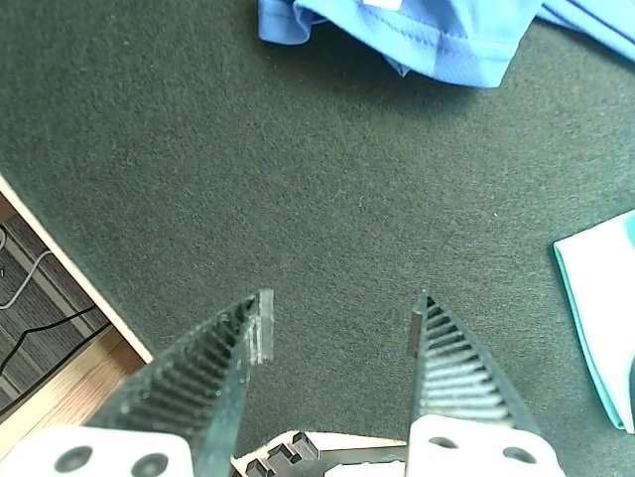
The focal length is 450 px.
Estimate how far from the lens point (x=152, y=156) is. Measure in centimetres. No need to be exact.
about 21 cm
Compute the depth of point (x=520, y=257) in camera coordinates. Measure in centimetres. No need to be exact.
about 21 cm
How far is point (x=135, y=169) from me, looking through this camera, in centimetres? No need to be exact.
about 21 cm
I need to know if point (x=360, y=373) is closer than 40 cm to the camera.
yes
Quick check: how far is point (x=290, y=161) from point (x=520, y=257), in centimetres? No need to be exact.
about 11 cm
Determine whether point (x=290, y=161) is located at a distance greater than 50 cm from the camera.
no
